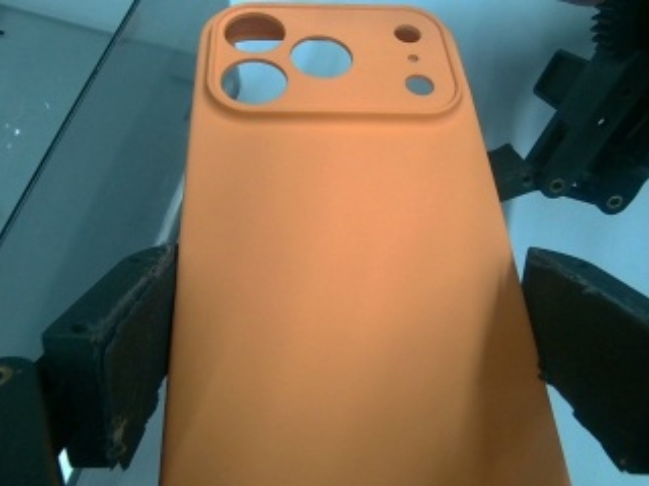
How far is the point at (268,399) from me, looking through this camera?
7.6 centimetres.
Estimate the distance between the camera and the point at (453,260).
8.9 centimetres.
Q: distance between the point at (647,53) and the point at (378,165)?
9.4 centimetres.
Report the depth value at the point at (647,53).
12.7 centimetres.
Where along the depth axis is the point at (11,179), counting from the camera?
19.7 centimetres.
